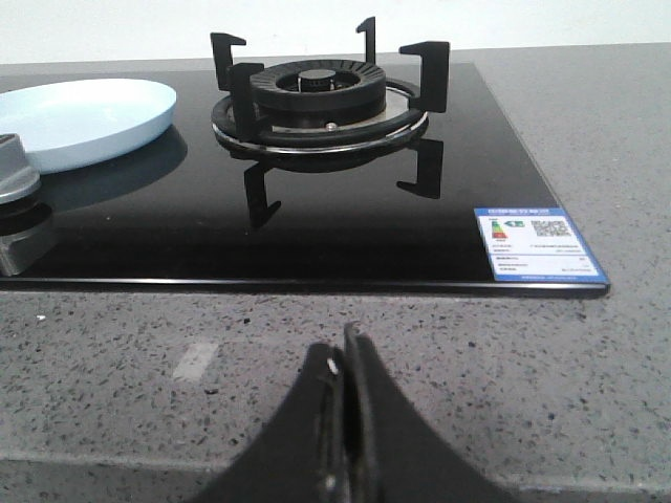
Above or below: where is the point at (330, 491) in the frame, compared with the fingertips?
below
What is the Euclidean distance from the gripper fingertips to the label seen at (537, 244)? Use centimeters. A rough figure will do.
16 cm
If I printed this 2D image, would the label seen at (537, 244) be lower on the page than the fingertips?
no
